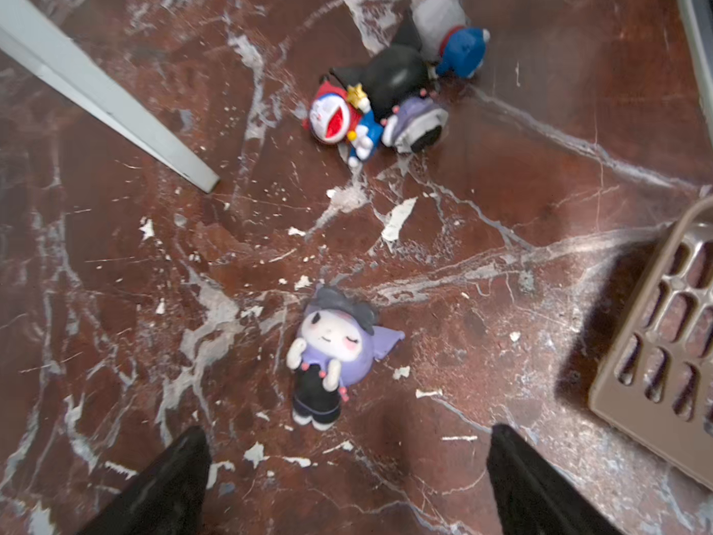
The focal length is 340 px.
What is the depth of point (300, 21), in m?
0.240
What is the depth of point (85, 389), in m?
0.197
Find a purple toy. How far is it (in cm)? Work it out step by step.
Position in the image: (336, 348)
Edges: (293, 398), (367, 305)
Size in pixels = sqrt((367 - 293)^2 + (398 - 305)^2) = 119 px
Actual size ≈ 5.1 cm
Distance from the camera = focal length * actual size / size in pixels = 340 * 5.1 / 119 = 14.6 cm
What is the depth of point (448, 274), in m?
0.174
